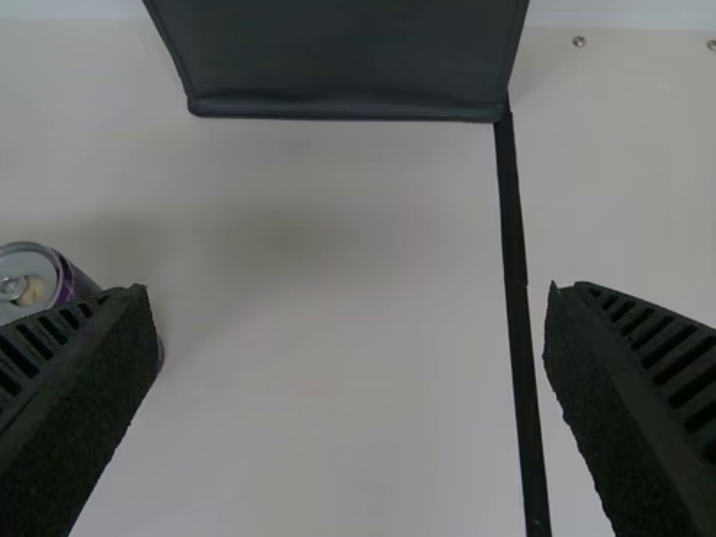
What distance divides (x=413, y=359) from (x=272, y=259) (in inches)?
5.69

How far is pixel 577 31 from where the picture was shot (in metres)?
0.577

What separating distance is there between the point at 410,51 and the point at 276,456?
337 millimetres

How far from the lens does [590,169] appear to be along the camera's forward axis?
1.665ft

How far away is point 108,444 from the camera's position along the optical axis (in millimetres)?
98

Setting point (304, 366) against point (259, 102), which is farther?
point (259, 102)

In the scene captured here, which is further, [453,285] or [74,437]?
[453,285]

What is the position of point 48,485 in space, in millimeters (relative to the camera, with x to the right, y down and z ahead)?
(-42, 30, 80)

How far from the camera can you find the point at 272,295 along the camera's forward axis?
0.471 m

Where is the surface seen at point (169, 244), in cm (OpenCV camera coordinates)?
(-16.0, -2.1, 49.4)

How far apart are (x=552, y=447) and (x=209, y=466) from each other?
9.81 inches

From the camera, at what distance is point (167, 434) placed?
1.405ft

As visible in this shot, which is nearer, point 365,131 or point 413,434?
point 413,434

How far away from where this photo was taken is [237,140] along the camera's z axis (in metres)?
0.536

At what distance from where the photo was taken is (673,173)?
19.75 inches

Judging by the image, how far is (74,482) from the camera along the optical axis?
0.285ft

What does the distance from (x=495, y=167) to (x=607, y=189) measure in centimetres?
10.2
